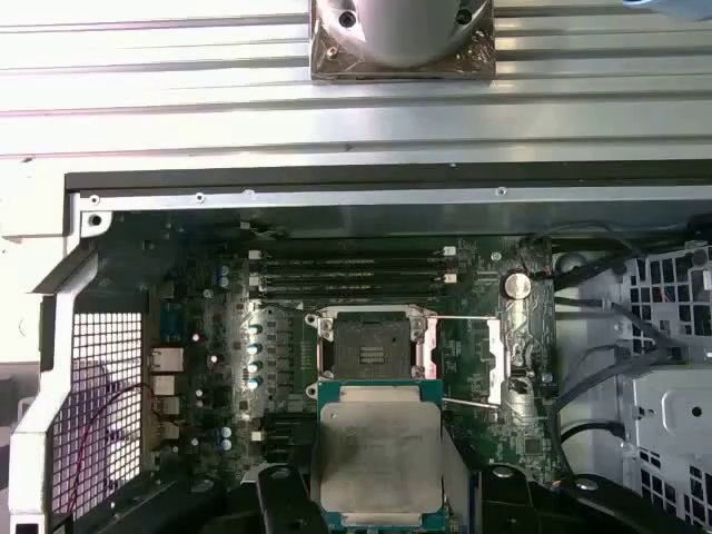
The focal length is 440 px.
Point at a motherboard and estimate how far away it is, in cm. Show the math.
Location: (270, 316)
Endpoints: (182, 360), (553, 357)
Size in the image = √((553 - 182)² + (360 - 357)²) = 371 px
Real size ≈ 28.2 cm
Depth = focal length × real size / size in the image = 440 × 28.2 / 371 = 33.4 cm
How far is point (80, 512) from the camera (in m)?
0.240
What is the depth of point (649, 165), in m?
0.199
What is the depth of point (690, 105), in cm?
36.2
